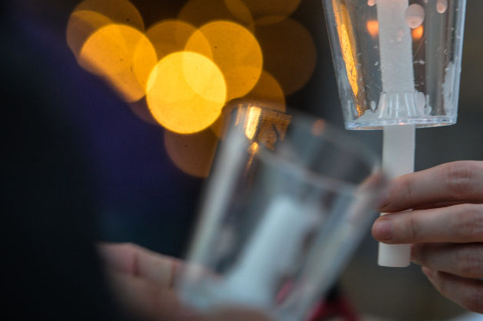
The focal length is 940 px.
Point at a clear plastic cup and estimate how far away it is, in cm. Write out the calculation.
Pixel: (279, 214)
Edge pixels: (233, 303), (326, 123)
Apparent span = √((326 − 233)² + (303 − 123)²) = 203 px
Physical span ≈ 8.8 cm
Depth = focal length × physical span / apparent span = 940 × 8.8 / 203 = 40.7 cm
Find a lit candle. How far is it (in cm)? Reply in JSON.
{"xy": [395, 78], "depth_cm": 44.5}
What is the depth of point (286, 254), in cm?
40.5
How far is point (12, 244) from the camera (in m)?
0.344
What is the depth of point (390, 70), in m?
0.444
